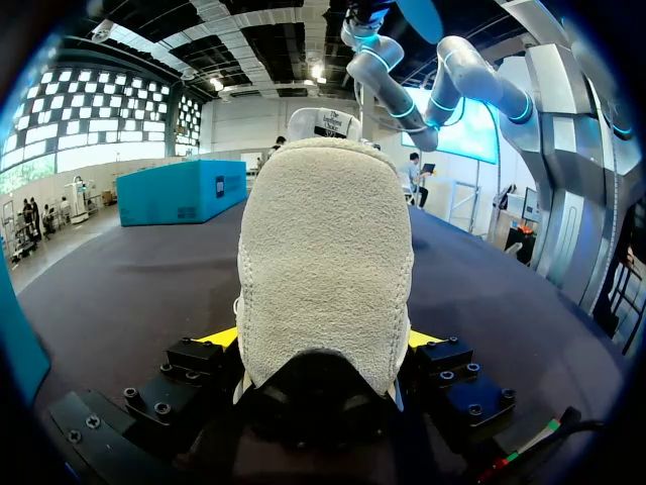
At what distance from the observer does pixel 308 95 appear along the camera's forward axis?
5418mm

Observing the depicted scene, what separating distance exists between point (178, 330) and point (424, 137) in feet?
2.183

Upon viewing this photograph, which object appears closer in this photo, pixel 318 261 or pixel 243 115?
pixel 318 261

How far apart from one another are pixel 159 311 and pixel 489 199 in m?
3.666

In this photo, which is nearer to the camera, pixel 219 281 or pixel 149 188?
pixel 219 281

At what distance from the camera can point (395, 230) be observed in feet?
0.203

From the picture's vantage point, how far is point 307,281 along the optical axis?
0.197ft

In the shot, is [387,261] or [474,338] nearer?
[387,261]

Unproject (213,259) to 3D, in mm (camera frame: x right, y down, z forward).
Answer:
(-142, 15, 256)

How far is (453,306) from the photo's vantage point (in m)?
0.179

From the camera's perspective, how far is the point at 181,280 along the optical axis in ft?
0.654

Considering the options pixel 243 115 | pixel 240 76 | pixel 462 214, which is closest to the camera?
pixel 462 214

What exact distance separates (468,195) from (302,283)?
3682mm

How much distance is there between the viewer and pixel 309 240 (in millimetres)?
60

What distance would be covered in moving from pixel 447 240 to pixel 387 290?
1.322 ft

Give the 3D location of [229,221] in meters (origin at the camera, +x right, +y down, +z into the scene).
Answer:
(-0.201, -0.056, 0.436)

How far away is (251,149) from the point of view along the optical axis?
5.595m

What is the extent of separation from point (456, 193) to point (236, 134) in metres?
6.247

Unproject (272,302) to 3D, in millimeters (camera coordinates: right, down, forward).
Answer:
(-15, 16, 61)

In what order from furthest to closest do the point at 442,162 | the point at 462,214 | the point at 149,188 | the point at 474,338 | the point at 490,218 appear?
the point at 442,162 → the point at 462,214 → the point at 490,218 → the point at 149,188 → the point at 474,338

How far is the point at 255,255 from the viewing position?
0.062 m

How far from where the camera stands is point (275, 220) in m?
0.061

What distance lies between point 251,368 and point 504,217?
3.181 meters
